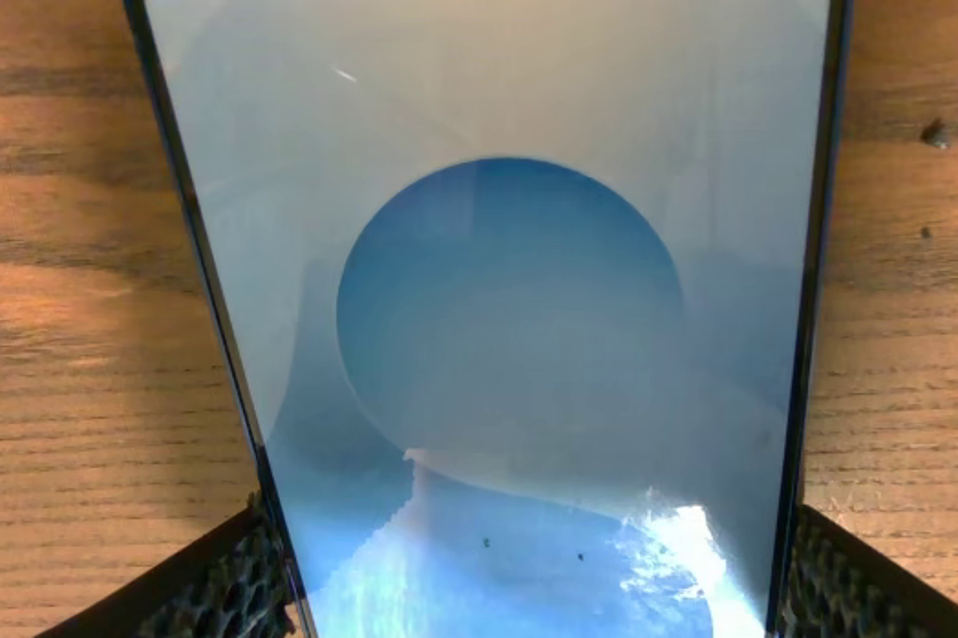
The off-center distance of the phone at (505, 183) from the gripper centerline is 3 mm left.
In the wrist view, the vertical jog that puts the tool tip in line with the phone at (505, 183) is 56 mm up.
